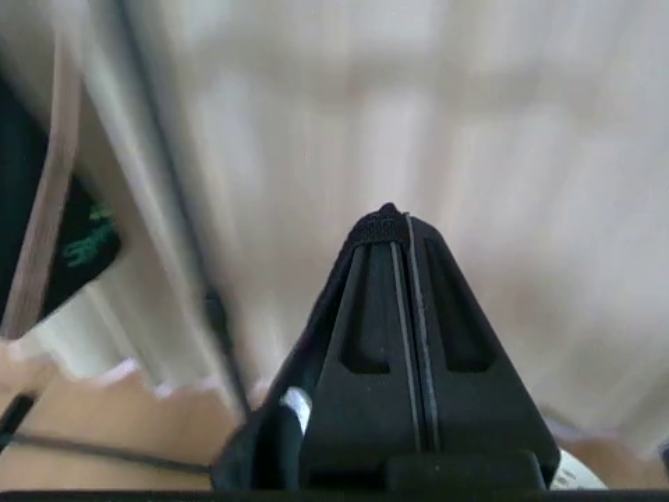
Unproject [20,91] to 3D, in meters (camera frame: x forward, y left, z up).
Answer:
(0.614, 0.409, 0.208)

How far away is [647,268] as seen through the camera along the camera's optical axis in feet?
2.157

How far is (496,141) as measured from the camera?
1.791ft

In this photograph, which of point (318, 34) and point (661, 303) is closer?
point (318, 34)

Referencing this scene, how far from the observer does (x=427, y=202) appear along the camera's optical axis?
0.640m

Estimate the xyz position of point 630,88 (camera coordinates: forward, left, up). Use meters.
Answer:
(0.465, -0.324, 0.177)

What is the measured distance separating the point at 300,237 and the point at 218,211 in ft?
0.448

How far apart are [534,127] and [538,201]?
0.120 meters

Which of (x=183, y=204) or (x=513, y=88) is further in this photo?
(x=183, y=204)

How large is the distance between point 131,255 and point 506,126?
67.0cm

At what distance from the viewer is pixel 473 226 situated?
25.97 inches

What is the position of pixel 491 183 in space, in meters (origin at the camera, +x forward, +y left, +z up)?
(0.594, -0.213, 0.091)

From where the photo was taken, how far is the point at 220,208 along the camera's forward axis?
2.379 feet

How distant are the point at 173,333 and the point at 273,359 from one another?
0.233 meters

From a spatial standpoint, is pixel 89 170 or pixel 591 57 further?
pixel 89 170

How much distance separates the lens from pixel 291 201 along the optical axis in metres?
0.690

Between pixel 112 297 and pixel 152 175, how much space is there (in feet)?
1.273

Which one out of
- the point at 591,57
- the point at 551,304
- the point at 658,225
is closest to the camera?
the point at 591,57

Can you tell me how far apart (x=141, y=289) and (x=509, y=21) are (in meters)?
0.800

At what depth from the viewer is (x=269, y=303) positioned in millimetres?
907

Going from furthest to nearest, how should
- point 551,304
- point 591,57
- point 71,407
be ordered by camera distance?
1. point 71,407
2. point 551,304
3. point 591,57

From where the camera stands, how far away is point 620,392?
36.62 inches

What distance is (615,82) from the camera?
1.525 feet
